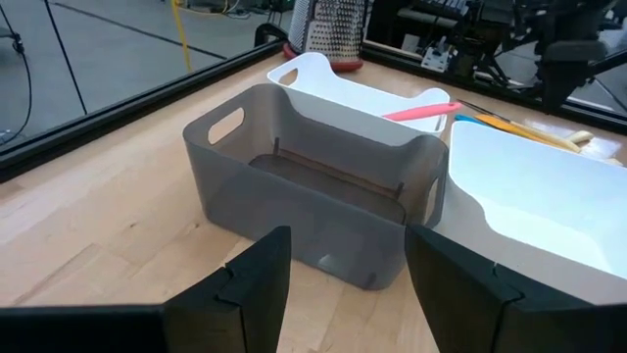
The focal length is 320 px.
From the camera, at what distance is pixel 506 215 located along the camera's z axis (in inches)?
13.72

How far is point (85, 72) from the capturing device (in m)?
2.410

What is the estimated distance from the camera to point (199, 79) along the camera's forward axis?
47.3 cm

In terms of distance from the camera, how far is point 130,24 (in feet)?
11.064

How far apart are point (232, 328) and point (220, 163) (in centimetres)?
18.1

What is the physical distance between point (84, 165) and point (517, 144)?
43.2cm

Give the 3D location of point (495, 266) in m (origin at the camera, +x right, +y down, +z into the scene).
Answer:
(0.042, 0.020, 0.073)

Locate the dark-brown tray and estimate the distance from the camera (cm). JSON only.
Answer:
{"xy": [313, 196], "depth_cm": 20.6}

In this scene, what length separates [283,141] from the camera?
0.359 m

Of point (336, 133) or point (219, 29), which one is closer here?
point (336, 133)

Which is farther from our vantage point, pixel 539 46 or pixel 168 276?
pixel 539 46

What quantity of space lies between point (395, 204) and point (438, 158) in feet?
0.236

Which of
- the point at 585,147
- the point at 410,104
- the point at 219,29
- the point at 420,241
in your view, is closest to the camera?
the point at 420,241

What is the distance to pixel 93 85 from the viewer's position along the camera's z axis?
2.273m

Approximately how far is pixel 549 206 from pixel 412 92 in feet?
1.100

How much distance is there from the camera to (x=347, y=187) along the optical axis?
1.124 ft

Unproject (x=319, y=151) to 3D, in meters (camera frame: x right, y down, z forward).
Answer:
(0.004, -0.031, 0.347)

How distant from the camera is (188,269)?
0.238 meters
